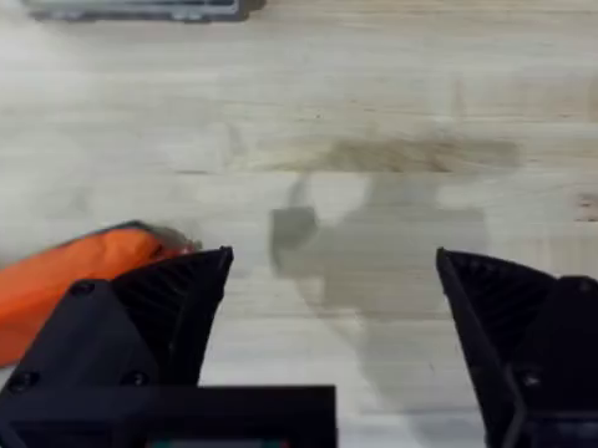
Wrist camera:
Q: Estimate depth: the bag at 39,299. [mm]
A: 359 mm
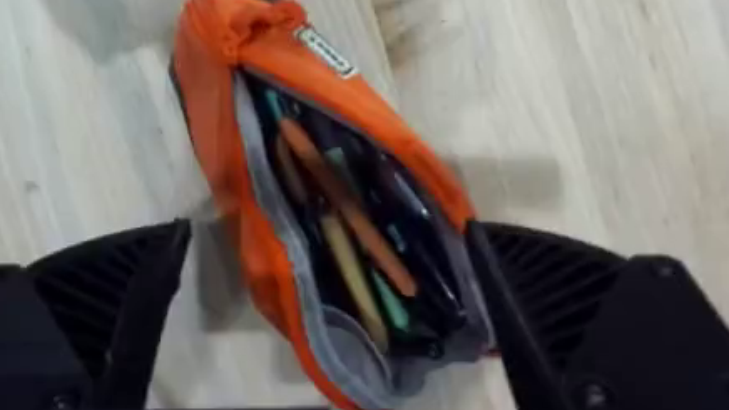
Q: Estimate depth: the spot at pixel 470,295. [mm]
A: 321 mm
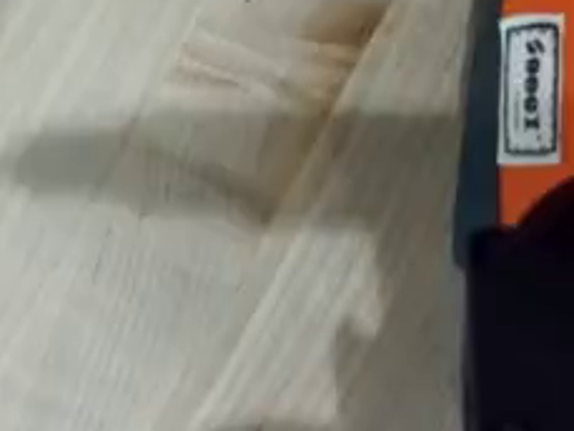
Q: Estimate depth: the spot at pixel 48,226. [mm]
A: 270 mm
